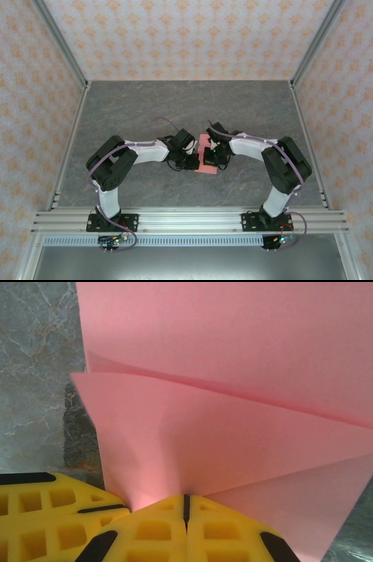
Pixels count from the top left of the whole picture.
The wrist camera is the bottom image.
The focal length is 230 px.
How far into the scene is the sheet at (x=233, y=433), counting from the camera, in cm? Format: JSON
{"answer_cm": 7.3}
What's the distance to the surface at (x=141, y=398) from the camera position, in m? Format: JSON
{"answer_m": 0.081}
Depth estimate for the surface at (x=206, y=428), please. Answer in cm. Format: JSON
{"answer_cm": 7.6}
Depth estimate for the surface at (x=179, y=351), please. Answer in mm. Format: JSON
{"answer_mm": 69}
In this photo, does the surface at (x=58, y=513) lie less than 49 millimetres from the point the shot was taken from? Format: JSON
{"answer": false}
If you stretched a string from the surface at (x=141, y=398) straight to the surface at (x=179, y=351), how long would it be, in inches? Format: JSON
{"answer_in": 0.9}
